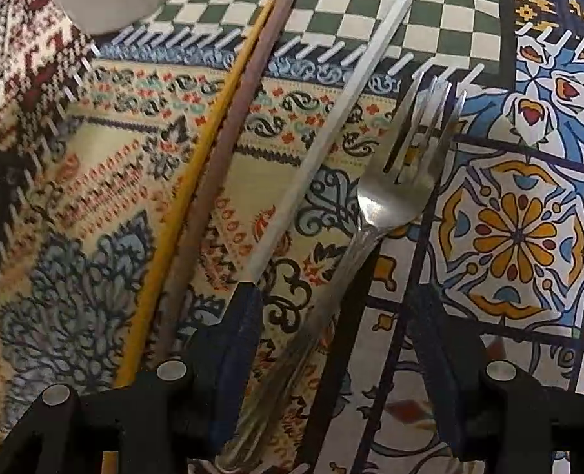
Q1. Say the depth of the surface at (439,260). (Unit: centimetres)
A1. 12.9 centimetres

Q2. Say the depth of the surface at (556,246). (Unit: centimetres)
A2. 12.1 centimetres

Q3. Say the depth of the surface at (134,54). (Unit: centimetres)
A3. 18.2 centimetres

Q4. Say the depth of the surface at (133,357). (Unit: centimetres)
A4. 14.0 centimetres

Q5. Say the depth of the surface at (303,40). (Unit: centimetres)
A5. 16.2 centimetres

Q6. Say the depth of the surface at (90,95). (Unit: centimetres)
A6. 18.1 centimetres

